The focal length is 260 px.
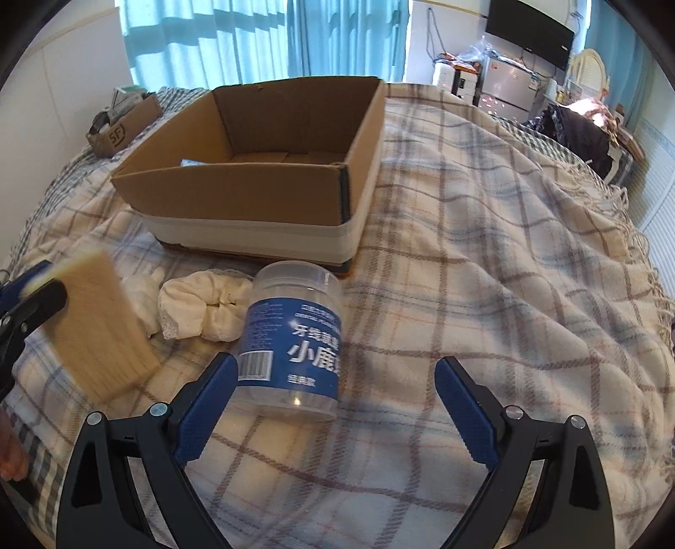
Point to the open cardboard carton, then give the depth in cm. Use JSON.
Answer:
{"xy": [261, 185], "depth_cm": 13.5}

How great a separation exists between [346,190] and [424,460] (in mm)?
147

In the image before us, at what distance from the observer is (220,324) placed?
0.525 feet

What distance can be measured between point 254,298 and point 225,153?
268 mm

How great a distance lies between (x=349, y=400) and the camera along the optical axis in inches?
5.96

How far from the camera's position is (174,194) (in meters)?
0.15

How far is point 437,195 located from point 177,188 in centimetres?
24.1

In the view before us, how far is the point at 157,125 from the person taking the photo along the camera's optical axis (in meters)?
0.44

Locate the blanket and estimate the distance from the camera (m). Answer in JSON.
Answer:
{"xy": [484, 261], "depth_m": 0.190}

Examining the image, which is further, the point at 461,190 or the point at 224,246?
the point at 461,190

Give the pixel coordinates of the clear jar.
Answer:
(292, 338)

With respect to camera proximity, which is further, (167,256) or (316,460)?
(167,256)

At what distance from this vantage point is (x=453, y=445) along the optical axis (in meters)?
0.10

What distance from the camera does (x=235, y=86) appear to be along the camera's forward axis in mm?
231

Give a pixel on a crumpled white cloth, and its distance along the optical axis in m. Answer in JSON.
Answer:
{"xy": [203, 308], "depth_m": 0.157}

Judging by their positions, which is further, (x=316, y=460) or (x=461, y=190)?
(x=461, y=190)

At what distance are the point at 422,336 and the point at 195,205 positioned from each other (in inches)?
7.04

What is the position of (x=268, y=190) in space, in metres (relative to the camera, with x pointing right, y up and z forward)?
(-0.039, 0.053, 0.137)

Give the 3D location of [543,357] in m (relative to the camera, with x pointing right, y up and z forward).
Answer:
(0.122, -0.044, 0.113)

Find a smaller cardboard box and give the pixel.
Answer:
(122, 124)

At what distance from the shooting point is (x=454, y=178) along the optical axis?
0.826ft

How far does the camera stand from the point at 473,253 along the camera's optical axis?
200mm
